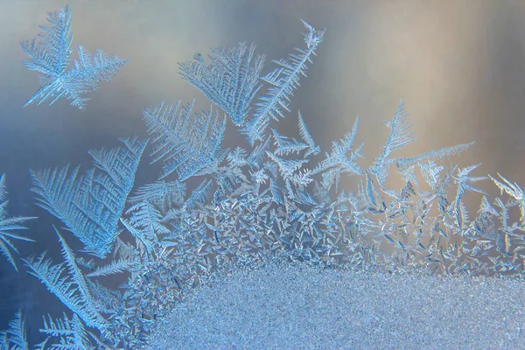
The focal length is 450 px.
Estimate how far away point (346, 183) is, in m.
0.090
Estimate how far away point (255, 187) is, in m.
0.090
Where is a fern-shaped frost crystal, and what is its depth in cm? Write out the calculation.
Position in the image: (282, 86)
Opposite edges: (248, 140), (316, 31)
Size in the image = sqrt((316 - 248)^2 + (140 - 31)^2) = 128 px
Actual size ≈ 2.5 cm
Distance from the camera = focal length * actual size / size in the image = 450 * 2.5 / 128 = 8.8 cm
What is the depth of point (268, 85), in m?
0.088
